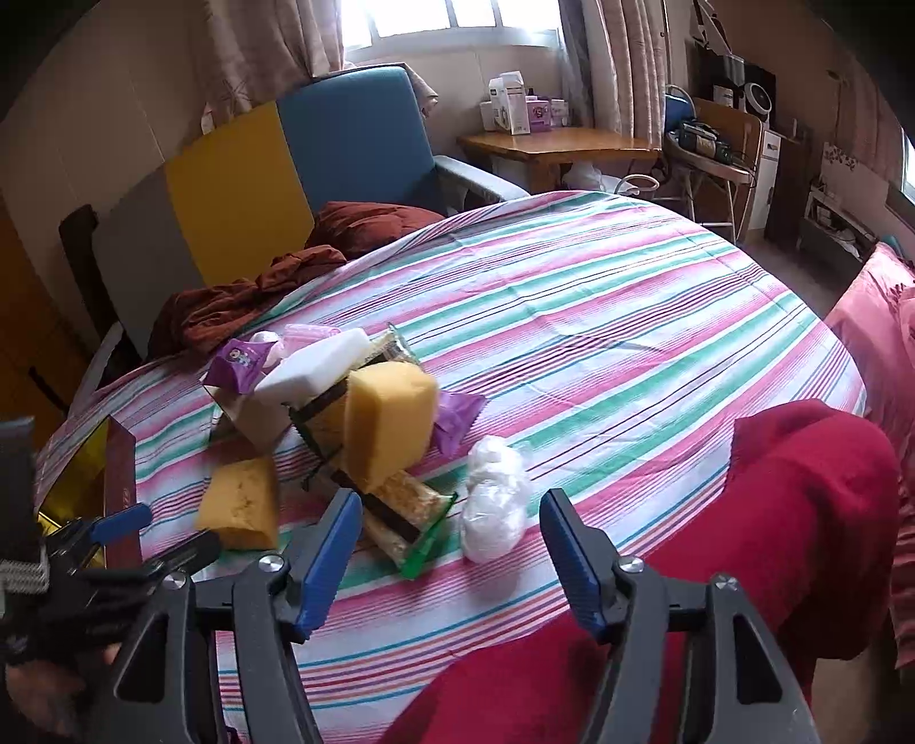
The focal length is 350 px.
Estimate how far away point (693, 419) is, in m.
0.234
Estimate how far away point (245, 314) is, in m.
0.419
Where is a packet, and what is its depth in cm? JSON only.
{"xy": [406, 510], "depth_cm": 21.1}
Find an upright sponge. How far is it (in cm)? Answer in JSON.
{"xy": [389, 424], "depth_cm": 20.2}
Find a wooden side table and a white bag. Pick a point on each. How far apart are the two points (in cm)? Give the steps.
Wooden side table: pixel (555, 143), depth ≈ 78.7 cm
White bag: pixel (495, 498), depth ≈ 18.9 cm
Offset in the image plane ≈ 84.3 cm
Depth offset = 78.7 - 18.9 = 59.8 cm
Total distance = √(offset in the image plane² + depth offset²) = √(84.3² + 59.8²) = 103.4 cm
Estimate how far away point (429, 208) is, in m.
0.914
